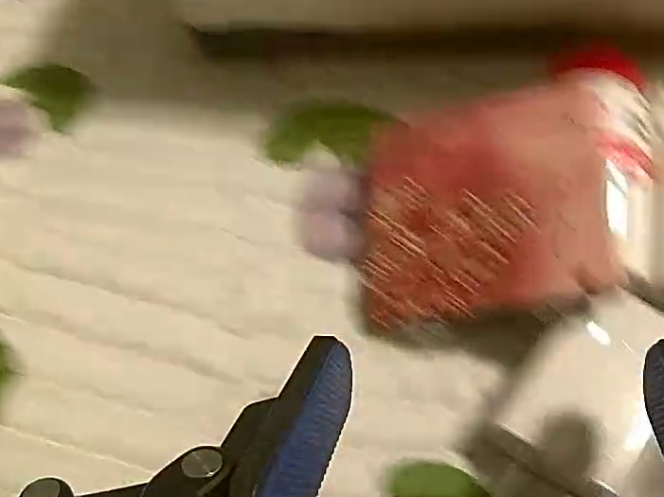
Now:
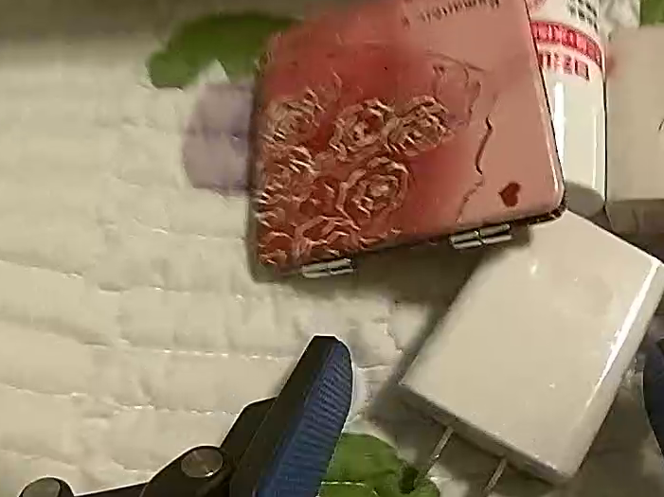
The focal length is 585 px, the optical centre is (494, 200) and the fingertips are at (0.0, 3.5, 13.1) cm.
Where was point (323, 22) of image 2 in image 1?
[424, 126]
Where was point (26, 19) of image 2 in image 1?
[133, 80]
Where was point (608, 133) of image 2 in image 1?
[655, 229]
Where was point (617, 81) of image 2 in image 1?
[663, 187]
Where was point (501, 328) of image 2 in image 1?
[562, 380]
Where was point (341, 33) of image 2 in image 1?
[440, 137]
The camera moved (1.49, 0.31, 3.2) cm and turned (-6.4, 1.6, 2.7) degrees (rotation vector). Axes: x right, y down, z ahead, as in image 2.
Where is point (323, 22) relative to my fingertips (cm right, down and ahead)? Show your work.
Same point in image 1: (424, 126)
Lens distortion: too large to triangulate
Depth: about 14.0 cm
Right of the camera: about -4.4 cm
Down from the camera: about -4.6 cm
Offset = (right, down, depth) - fingertips = (-4.4, -4.6, 14.0) - (0.0, 3.5, 13.1) = (-4.4, -8.1, 0.9) cm
Is that point where the fingertips would close? no
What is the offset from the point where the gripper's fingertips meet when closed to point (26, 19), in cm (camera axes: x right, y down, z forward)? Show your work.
Same point in image 1: (133, 80)
Lens distortion: too large to triangulate
Depth: about 13.6 cm
Right of the camera: about -15.1 cm
Down from the camera: about -5.8 cm
Offset = (right, down, depth) - fingertips = (-15.1, -5.8, 13.6) - (0.0, 3.5, 13.1) = (-15.1, -9.3, 0.5) cm
Is that point where the fingertips would close? no
